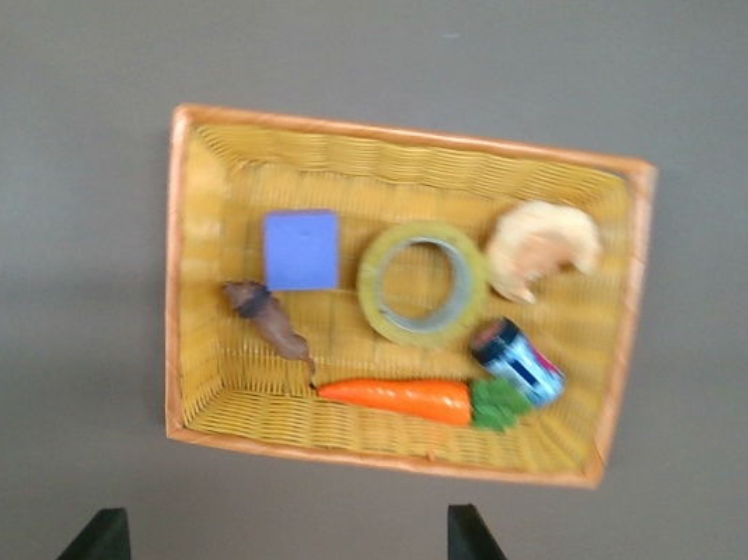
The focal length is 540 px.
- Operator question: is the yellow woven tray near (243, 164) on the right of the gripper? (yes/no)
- No
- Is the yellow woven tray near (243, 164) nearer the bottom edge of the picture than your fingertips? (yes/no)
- No
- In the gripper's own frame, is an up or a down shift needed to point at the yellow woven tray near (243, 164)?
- Up
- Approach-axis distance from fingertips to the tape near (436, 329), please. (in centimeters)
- Around 33.3 centimeters
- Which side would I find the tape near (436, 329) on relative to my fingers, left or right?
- Right
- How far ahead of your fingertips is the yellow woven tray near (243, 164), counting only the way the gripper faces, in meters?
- Around 0.349 meters
